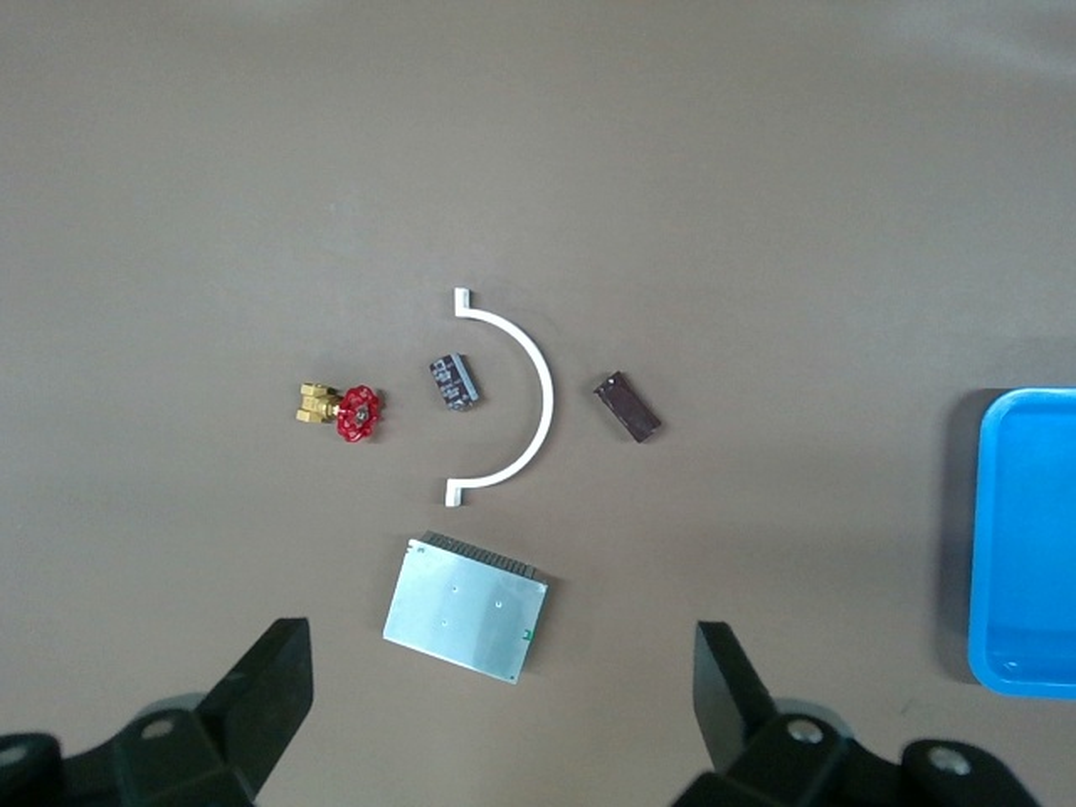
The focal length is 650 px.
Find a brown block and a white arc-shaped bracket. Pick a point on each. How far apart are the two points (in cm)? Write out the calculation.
Brown block: pixel (626, 409), depth: about 57.0 cm
White arc-shaped bracket: pixel (547, 397), depth: about 57.9 cm
Difference across the image: about 7.0 cm
Depth difference = 57.9 - 57.0 = 0.9 cm
Straight-line distance = sqrt(difference across the image^2 + depth difference^2) = sqrt(7.0^2 + 0.9^2) = 7.1 cm
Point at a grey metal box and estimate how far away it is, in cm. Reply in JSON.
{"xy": [463, 607], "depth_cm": 58.1}
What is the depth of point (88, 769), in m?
0.104
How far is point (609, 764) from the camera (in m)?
0.616
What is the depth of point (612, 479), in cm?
59.9
